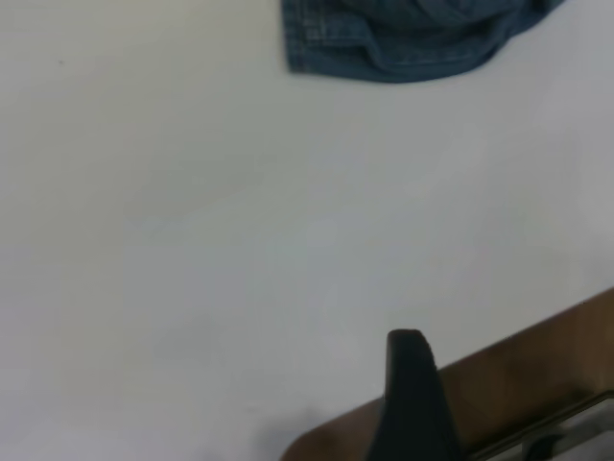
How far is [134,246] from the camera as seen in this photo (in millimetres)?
495

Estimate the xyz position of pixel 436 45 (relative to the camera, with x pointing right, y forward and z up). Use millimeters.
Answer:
(117, 569, 184)

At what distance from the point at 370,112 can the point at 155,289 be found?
25.3 cm

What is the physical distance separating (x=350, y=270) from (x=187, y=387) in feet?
0.53

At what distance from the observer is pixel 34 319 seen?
1.562 ft

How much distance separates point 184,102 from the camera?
54.7cm

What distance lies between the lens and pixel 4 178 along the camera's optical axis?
1.696 ft

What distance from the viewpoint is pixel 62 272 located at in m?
0.49

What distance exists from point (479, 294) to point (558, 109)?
0.20 m

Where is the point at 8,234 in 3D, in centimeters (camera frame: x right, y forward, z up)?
(-25.7, 50.0, 0.2)

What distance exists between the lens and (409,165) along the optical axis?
1.761 feet

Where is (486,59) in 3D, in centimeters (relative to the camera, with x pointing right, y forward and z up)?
(16.7, 57.2, 17.2)

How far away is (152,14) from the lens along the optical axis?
57.6 cm

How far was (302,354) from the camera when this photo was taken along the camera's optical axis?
1.541 ft

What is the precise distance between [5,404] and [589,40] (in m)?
0.62

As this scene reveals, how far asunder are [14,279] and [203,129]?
20.3 centimetres

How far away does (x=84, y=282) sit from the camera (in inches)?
19.10

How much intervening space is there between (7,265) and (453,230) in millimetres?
378
